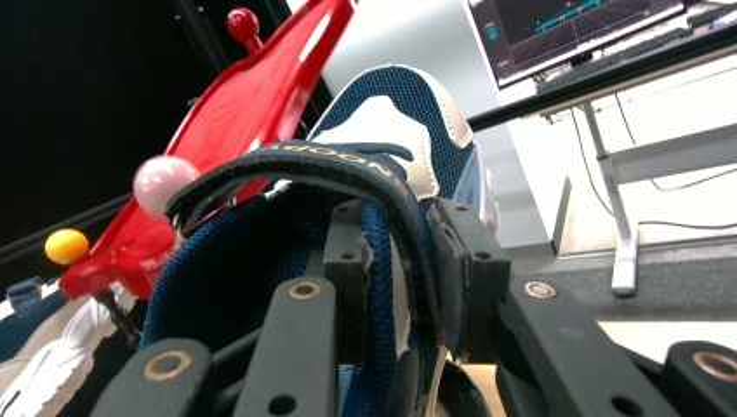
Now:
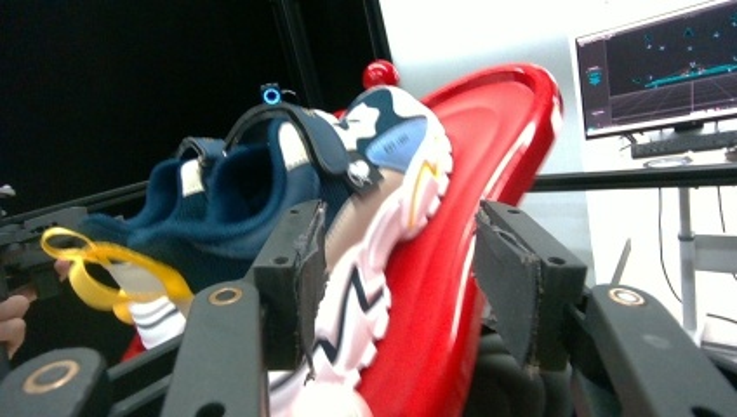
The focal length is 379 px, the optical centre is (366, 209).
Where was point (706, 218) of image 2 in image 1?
[615, 135]
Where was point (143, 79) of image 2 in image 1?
[64, 113]
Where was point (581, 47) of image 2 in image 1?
[474, 8]
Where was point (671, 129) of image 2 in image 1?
[568, 64]
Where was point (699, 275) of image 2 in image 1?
[622, 188]
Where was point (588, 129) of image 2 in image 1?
[499, 80]
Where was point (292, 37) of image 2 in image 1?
[208, 50]
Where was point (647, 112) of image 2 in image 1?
[543, 53]
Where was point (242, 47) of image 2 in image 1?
[160, 68]
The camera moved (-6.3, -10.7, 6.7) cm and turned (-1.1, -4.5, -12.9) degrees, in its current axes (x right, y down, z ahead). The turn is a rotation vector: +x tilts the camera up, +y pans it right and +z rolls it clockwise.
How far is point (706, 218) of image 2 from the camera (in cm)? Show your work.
In image 1: (615, 135)
Lens distortion: small
Without the rotation = (615, 135) rotated by (1.1, 4.5, 12.9) degrees = (673, 187)
Disparity in x = 673 − 706 = -33 px
Pixels from centre = 673 − 366 = 307 px
Depth = (focal length × move right − pixels from centre × move ahead) ÷ disparity = (379 × (-6.3) − 307 × 6.7) ÷ (-33) = (-2387.7 − 2056.9) ÷ (-33) = -4444.6 ÷ (-33) = 134.7 cm
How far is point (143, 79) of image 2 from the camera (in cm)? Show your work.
In image 1: (64, 113)
Lens distortion: small
Without the rotation = (64, 113) rotated by (1.1, 4.5, 12.9) degrees = (136, 52)
Disparity in y = 52 − 79 = -27 px
Pixels from centre = 52 − 209 = -157 px
Depth = (focal length × move down − pixels from centre × move ahead) ÷ disparity = (379 × (-10.7) − (-157) × 6.7) ÷ (-27) = (-4055.3 − (-1051.9)) ÷ (-27) = -3003.4 ÷ (-27) = 111.2 cm
